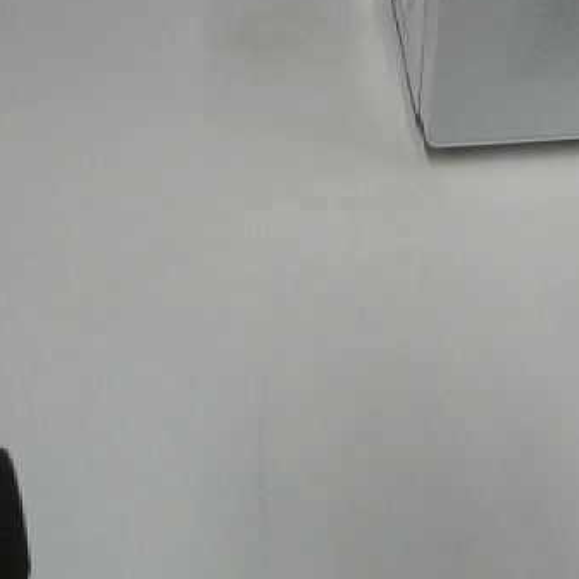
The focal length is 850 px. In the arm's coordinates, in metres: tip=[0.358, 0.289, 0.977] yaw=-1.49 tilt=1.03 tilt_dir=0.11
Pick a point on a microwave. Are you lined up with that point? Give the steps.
Microwave: pixel (559, 14)
Going straight down, the gripper lands: below the image
Error right in the image ≈ 0.107 m
Error up in the image ≈ 0.344 m
Image right, in the arm's axes = (cos(yaw), sin(yaw)) = (cos(-1.49), sin(-1.49)) = (0.081, -0.997)
Image up, in the arm's axes = (-sin(yaw), cos(yaw)) = (0.997, 0.081)
Move = error right · image right + error up · image up = 0.107 · (0.081, -0.997) + 0.344 · (0.997, 0.081) = (0.352, -0.079) m
New position = tip + move = (0.358, 0.289) + (0.352, -0.079) = (0.710, 0.210) m
Length of the move = √(0.352² + (-0.079)²) = 0.361 m
Lined up (within 0.02 m)? 0.361 ≥ 0.02, so no
